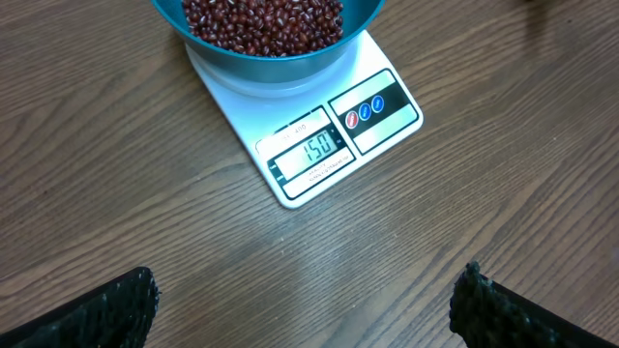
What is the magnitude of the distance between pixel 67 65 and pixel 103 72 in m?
0.032

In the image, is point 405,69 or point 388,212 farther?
point 405,69

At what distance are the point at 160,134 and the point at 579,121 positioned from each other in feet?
1.348

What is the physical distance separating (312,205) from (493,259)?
0.169m

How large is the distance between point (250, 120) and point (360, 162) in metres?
0.099

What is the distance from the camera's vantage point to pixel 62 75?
27.5 centimetres

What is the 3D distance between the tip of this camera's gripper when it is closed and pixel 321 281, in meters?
0.172

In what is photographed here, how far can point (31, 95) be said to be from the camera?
268 mm

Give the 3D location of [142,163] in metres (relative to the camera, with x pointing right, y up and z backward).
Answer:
(-0.142, 0.009, -0.264)

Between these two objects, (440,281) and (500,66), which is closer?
(440,281)

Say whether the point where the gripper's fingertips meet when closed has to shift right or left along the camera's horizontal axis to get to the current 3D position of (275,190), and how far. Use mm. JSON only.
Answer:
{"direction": "left", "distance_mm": 28}

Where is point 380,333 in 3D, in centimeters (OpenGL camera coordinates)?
(5.7, -12.9, -25.5)

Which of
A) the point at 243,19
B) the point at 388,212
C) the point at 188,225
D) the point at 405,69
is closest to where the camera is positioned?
the point at 243,19

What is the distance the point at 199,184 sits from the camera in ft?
0.871

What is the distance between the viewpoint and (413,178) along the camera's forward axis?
28.7 cm

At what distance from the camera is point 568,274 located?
283 millimetres

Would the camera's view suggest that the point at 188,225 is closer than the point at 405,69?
Yes

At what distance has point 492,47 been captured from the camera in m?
0.328

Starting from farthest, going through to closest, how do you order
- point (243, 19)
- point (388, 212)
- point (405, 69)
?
point (405, 69) → point (388, 212) → point (243, 19)

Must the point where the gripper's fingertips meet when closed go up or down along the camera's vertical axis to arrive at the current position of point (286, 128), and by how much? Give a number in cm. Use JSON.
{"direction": "up", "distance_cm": 7.3}

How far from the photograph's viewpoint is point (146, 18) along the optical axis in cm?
29.5

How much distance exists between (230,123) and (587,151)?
1.146 feet

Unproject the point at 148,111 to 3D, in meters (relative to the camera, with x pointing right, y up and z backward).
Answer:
(-0.143, 0.056, -0.275)

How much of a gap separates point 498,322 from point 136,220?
0.258 m

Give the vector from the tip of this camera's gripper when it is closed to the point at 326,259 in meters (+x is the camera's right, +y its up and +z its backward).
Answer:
(0.014, -0.037, -0.167)

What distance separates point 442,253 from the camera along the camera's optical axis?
0.901 ft

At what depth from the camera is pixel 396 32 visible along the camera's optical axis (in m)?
0.320
